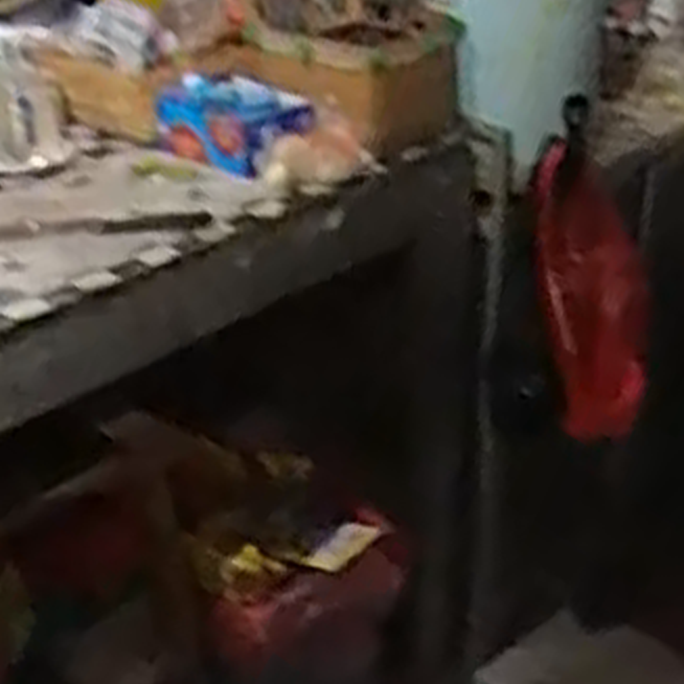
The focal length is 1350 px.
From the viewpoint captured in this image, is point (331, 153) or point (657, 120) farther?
point (657, 120)

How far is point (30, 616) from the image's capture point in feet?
4.32

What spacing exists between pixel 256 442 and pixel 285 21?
427 mm

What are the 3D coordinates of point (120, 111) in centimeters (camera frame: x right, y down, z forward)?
(-21.5, -22.2, 137.0)

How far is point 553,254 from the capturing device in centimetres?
142.3

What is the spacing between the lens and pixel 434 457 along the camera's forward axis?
1.50 metres

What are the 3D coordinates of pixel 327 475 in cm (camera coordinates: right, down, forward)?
(-1.6, 14.5, 146.7)

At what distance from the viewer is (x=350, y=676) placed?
153.6 centimetres

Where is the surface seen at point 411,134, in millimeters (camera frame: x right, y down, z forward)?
(68, -200, 1336)

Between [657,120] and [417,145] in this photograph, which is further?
[657,120]

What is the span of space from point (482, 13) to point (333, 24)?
0.486ft

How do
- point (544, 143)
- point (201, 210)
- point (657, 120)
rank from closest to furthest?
point (201, 210) < point (544, 143) < point (657, 120)

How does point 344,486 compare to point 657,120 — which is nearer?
point 344,486

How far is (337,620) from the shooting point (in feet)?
4.82

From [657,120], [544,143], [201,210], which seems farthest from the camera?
[657,120]

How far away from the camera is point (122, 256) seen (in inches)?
46.60

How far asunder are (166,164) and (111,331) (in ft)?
0.72

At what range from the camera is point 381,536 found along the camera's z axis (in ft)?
4.78

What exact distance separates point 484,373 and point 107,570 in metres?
0.46

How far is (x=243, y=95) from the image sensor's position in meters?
1.34

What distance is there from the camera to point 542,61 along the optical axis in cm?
131.7

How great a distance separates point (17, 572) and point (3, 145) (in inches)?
15.96

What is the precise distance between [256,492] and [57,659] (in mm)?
276
